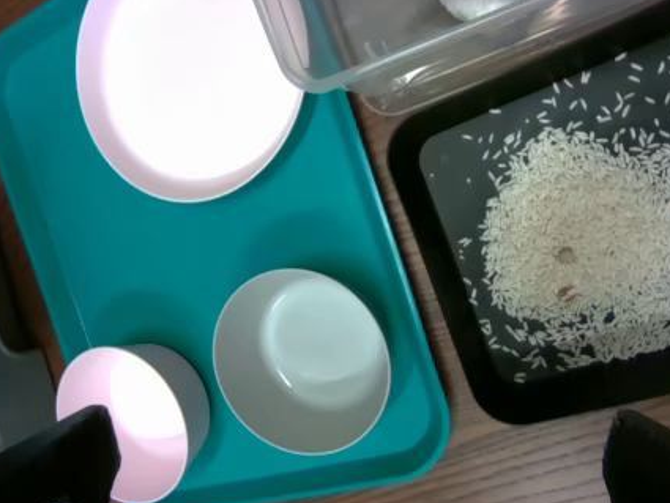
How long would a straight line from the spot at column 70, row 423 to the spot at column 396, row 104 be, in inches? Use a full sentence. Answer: Measured point to point, the spot at column 70, row 423 and the spot at column 396, row 104 are 10.8 inches apart.
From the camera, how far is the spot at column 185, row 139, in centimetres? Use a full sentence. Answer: In camera coordinates, the spot at column 185, row 139 has a depth of 37.6 centimetres.
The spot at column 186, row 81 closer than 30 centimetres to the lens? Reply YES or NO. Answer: NO.
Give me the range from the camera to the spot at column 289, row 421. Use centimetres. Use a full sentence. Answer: From the viewpoint of this photo, the spot at column 289, row 421 is 35.3 centimetres away.
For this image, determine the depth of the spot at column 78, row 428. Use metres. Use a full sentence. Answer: The range from the camera to the spot at column 78, row 428 is 0.085 metres.
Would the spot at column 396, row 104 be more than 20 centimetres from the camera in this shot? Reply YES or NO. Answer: YES.
